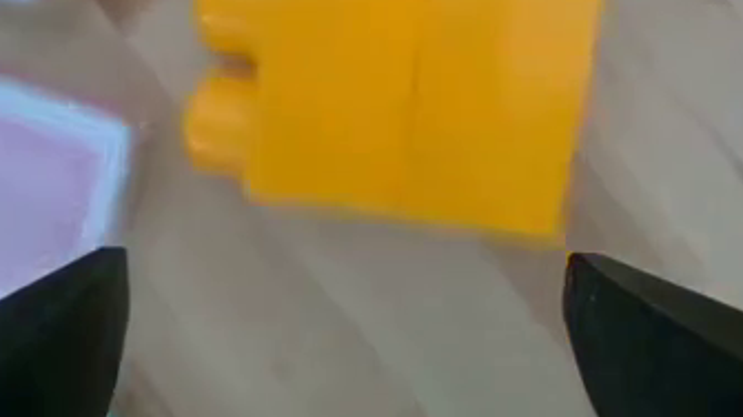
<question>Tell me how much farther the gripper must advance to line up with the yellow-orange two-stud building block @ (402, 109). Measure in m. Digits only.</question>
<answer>0.067</answer>
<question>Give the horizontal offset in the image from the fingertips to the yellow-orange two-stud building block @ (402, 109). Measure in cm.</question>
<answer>1.8 right</answer>
